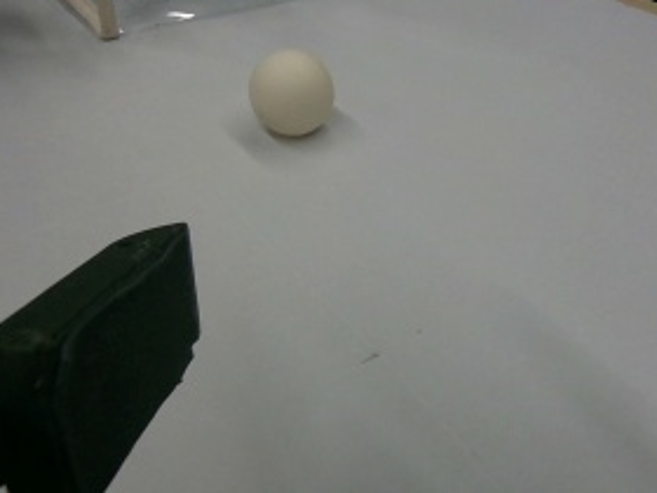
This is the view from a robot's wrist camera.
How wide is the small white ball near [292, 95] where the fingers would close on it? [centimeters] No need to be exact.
I'd say 4cm.
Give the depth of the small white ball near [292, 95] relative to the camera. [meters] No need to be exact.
About 0.23m from the camera.
